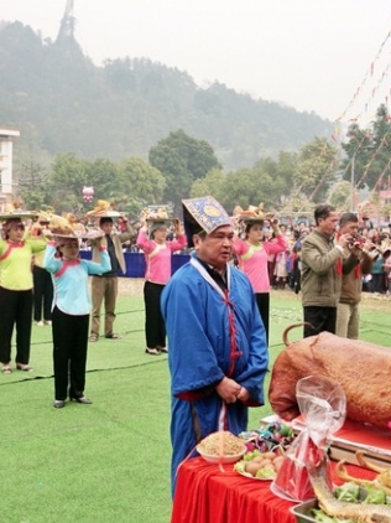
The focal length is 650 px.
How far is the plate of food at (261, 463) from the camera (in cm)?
257.4
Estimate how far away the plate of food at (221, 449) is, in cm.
269.5
